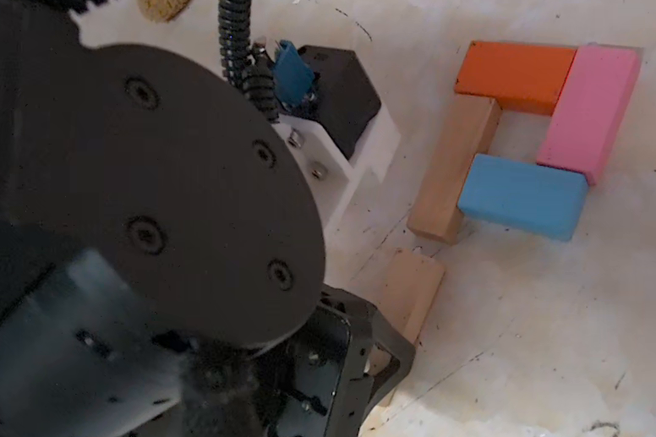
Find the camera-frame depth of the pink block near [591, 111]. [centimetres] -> 27.2 cm
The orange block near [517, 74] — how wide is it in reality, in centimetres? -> 3.3 cm
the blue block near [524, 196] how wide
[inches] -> 1.2 in
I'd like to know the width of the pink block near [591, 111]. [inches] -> 1.2 in
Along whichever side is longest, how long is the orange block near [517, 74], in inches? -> 2.2 in
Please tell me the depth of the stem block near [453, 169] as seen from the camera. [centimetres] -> 30.3 cm
